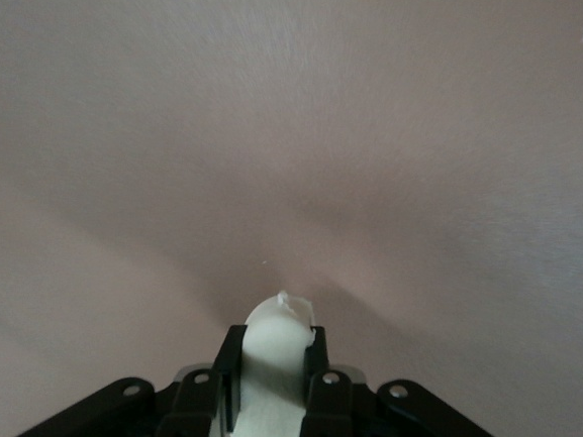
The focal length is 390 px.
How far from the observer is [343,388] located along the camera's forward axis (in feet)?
0.37

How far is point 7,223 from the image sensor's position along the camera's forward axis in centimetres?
21.2

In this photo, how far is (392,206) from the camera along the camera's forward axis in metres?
0.17

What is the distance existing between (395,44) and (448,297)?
0.11 m

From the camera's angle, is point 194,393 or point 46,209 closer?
point 194,393

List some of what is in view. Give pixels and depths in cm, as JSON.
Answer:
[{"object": "bun", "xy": [274, 368], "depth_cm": 13.6}]

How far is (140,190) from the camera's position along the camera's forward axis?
0.632ft

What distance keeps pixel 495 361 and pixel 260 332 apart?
0.12 metres

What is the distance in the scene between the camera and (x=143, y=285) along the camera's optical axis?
204 mm

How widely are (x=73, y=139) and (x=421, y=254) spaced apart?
6.91 inches

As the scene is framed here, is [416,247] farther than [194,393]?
Yes

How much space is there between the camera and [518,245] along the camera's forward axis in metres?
0.17

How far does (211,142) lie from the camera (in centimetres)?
18.0

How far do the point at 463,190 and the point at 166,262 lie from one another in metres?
0.14

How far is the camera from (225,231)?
0.19m

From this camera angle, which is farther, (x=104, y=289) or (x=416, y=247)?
(x=104, y=289)

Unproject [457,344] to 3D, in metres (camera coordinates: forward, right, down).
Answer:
(0.180, 0.077, 0.059)

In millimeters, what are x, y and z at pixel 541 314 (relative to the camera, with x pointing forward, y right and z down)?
(170, 110, 42)
